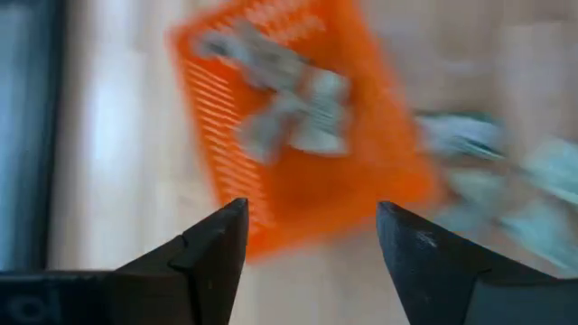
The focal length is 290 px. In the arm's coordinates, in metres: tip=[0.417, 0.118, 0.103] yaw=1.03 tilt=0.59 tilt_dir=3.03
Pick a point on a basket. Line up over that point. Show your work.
Basket: at (313, 194)
Where the gripper would land: (338, 217)
Offset right in the picture ≈ -0.021 m
Offset up in the picture ≈ 0.017 m
Picture right, in the arm's axes = (cos(yaw), sin(yaw)) = (cos(1.03), sin(1.03)) = (0.515, 0.857)
Picture up, in the arm's axes = (-sin(yaw), cos(yaw)) = (-0.857, 0.515)
Move = offset right × picture right + offset up × picture up = -0.021 × (0.515, 0.857) + 0.017 × (-0.857, 0.515) = (-0.025, -0.009) m
New position = tip + move = (0.417, 0.118) + (-0.025, -0.009) = (0.392, 0.109) m
Distance to move = √((-0.025)² + (-0.009)²) = 0.027 m
Lined up before the move (within 0.02 m)? 0.027 ≥ 0.02, so no
